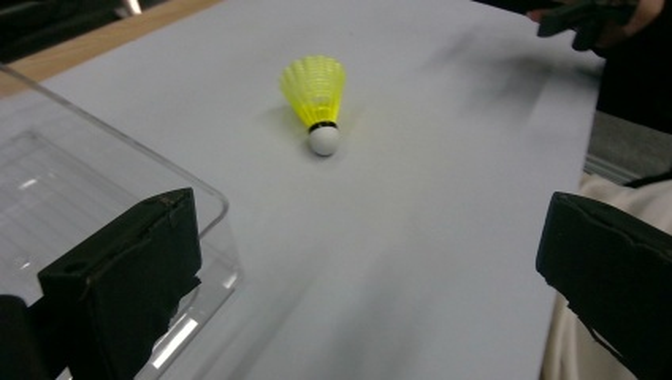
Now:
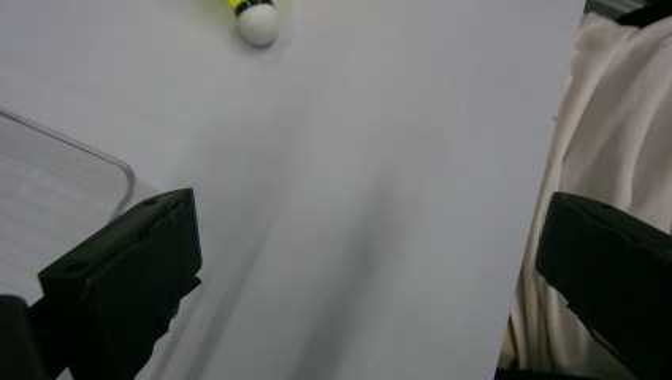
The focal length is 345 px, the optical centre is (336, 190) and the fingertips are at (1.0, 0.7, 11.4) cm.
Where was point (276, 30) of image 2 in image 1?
[336, 146]
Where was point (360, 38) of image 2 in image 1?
[400, 162]
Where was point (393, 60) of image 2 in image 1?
[425, 180]
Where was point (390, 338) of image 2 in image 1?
out of view
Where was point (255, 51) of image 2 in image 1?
[318, 159]
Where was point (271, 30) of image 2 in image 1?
[333, 146]
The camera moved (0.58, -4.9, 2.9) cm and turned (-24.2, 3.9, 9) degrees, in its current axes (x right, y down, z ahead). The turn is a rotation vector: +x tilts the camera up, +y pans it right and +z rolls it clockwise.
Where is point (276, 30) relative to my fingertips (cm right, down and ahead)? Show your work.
Same point in image 1: (336, 146)
Lens distortion: small
Without the rotation = (336, 146) rotated by (24.2, -3.9, -9) degrees = (289, -18)
Parallax in y = -18 - 30 = -48 px
Pixels from centre = -18 - 190 = -208 px
Depth = (focal length * move down - pixels from centre * move ahead) / parallax = (345 * (-4.9) - (-208) * 2.9) / (-48) = (-1690.5 - (-603.2)) / (-48) = -1087.3 / (-48) = 22.7 cm
Right of the camera = (x - centre x) * depth / focal length = (276 - 336) * 22.7 / 345 = -3.9 cm
Down from the camera = (y - centre y) * depth / focal length = (30 - 190) * 22.7 / 345 = -10.5 cm
Offset = (right, down, depth) - fingertips = (-3.9, -10.5, 22.7) - (1.0, 0.7, 11.4) = (-4.9, -11.2, 11.3) cm
Is that point where the fingertips would close? no
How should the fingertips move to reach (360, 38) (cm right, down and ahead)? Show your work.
Same point in image 1: (400, 162)
Lens distortion: small
Without the rotation = (400, 162) rotated by (24.2, -3.9, -9) degrees = (365, -8)
Parallax in y = -8 - 38 = -46 px
Pixels from centre = -8 - 190 = -198 px
Depth = (focal length * move down - pixels from centre * move ahead) / parallax = (345 * (-4.9) - (-198) * 2.9) / (-46) = (-1690.5 - (-574.2)) / (-46) = -1116.3 / (-46) = 24.3 cm
Right of the camera = (x - centre x) * depth / focal length = (360 - 336) * 24.3 / 345 = 1.7 cm
Down from the camera = (y - centre y) * depth / focal length = (38 - 190) * 24.3 / 345 = -10.7 cm
Offset = (right, down, depth) - fingertips = (1.7, -10.7, 24.3) - (1.0, 0.7, 11.4) = (0.7, -11.4, 12.9) cm
Is that point where the fingertips would close? no
